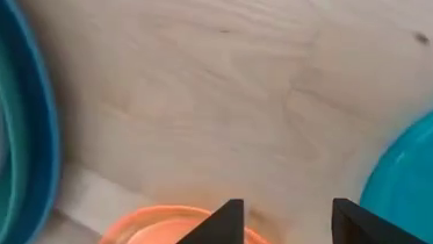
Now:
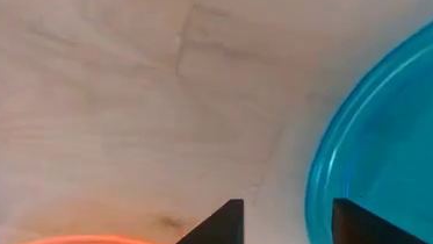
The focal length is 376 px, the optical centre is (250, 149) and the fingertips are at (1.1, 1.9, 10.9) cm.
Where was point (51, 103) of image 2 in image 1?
[199, 114]
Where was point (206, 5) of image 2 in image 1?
[311, 66]
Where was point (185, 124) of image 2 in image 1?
[281, 142]
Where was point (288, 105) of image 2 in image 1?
[354, 139]
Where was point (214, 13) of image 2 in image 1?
[316, 72]
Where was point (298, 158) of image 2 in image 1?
[355, 181]
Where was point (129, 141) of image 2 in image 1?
[241, 147]
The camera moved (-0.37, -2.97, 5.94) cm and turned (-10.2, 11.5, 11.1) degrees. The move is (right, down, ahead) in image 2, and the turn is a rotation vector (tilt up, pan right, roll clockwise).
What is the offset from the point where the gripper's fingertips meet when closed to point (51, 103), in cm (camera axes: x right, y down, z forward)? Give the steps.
Same point in image 1: (199, 114)
Lens distortion: small
Without the rotation = (199, 114) rotated by (10.2, -11.5, -11.1) degrees = (103, 60)
Disparity in x = 103 - 51 = 52 px
Pixels from centre = 103 - 250 = -147 px
Depth = (focal length * move right - pixels from centre * move ahead) / disparity = (376 * (-0.37) - (-147) * 5.94) / 52 = (-139.12 - (-873.18)) / 52 = 734.06 / 52 = 14.1 cm
Right of the camera = (x - centre x) * depth / focal length = (51 - 250) * 14.1 / 376 = -7.5 cm
Down from the camera = (y - centre y) * depth / focal length = (103 - 149) * 14.1 / 376 = -1.7 cm
From the fingertips = (right, down, depth) - fingertips = (-7.5, -1.7, 14.1) - (1.1, 1.9, 10.9) = (-8.6, -3.6, 3.2) cm
Between the fingers? no
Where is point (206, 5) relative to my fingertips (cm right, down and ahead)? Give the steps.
Same point in image 1: (311, 66)
Lens distortion: small
Without the rotation = (311, 66) rotated by (10.2, -11.5, -11.1) degrees = (212, -10)
Disparity in y = -10 - 5 = -15 px
Pixels from centre = -10 - 149 = -159 px
Depth = (focal length * move down - pixels from centre * move ahead) / disparity = (376 * (-2.97) - (-159) * 5.94) / (-15) = (-1116.72 - (-944.46)) / (-15) = -172.26 / (-15) = 11.5 cm
Right of the camera = (x - centre x) * depth / focal length = (206 - 250) * 11.5 / 376 = -1.3 cm
Down from the camera = (y - centre y) * depth / focal length = (5 - 149) * 11.5 / 376 = -4.4 cm
From the fingertips = (right, down, depth) - fingertips = (-1.3, -4.4, 11.5) - (1.1, 1.9, 10.9) = (-2.4, -6.3, 0.6) cm
Between the fingers? no
